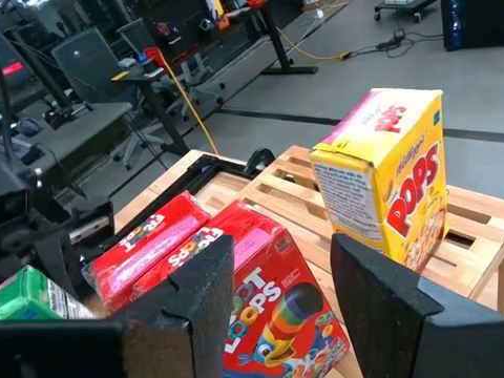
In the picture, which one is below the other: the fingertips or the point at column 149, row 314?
the point at column 149, row 314
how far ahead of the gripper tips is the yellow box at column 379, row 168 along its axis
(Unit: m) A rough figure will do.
0.06 metres
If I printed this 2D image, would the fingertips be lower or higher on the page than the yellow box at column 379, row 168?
lower
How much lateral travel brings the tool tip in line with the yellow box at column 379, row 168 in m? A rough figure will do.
right: 0.05 metres
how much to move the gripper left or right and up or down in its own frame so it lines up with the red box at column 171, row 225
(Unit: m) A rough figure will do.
left: 0.06 metres / down: 0.03 metres
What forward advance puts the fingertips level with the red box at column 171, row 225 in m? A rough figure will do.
0.07 metres
